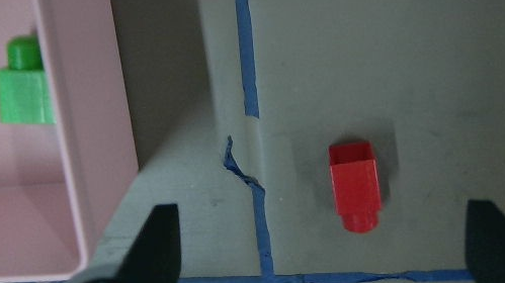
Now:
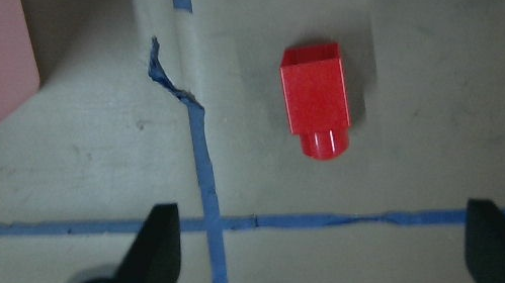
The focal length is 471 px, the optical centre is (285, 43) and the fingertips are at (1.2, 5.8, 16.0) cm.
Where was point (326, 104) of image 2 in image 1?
[363, 193]
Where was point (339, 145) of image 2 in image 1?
[372, 222]
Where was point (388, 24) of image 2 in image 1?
[407, 129]
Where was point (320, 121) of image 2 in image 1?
[358, 205]
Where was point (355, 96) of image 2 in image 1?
[382, 183]
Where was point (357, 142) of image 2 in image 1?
[383, 217]
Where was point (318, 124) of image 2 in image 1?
[356, 208]
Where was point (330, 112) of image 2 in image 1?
[366, 199]
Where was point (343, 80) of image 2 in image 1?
[376, 176]
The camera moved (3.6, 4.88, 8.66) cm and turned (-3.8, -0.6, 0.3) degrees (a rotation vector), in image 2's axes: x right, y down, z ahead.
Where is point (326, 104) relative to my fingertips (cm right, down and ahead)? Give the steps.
In image 1: (363, 193)
Lens distortion: small
Without the rotation = (363, 193) rotated by (3.8, 0.6, -0.3) degrees = (367, 159)
Shift in y = 159 - 104 = 55 px
Pixels from centre = 159 - 43 = 116 px
Depth = (focal length * move down - pixels from centre * move ahead) / shift = (471 * 4.88 - 116 * 8.66) / 55 = (2298.48 - 1004.56) / 55 = 1293.92 / 55 = 23.5 cm
Right of the camera = (x - centre x) * depth / focal length = (326 - 285) * 23.5 / 471 = 2.0 cm
Down from the camera = (y - centre y) * depth / focal length = (104 - 43) * 23.5 / 471 = 3.0 cm
Offset = (right, down, depth) - fingertips = (2.0, 3.0, 23.5) - (1.2, 5.8, 16.0) = (0.8, -2.8, 7.5) cm
If I closed now, would that point be between the fingertips? no
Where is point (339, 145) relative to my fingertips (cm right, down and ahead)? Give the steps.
In image 1: (372, 222)
Lens distortion: small
Without the rotation = (372, 222) rotated by (3.8, 0.6, -0.3) degrees = (376, 187)
Shift in y = 187 - 145 = 42 px
Pixels from centre = 187 - 43 = 144 px
Depth = (focal length * move down - pixels from centre * move ahead) / shift = (471 * 4.88 - 144 * 8.66) / 42 = (2298.48 - 1247.04) / 42 = 1051.44 / 42 = 25.0 cm
Right of the camera = (x - centre x) * depth / focal length = (339 - 285) * 25.0 / 471 = 2.9 cm
Down from the camera = (y - centre y) * depth / focal length = (145 - 43) * 25.0 / 471 = 5.4 cm
Offset = (right, down, depth) - fingertips = (2.9, 5.4, 25.0) - (1.2, 5.8, 16.0) = (1.7, -0.4, 9.0) cm
If I closed now, would that point be between the fingertips? no
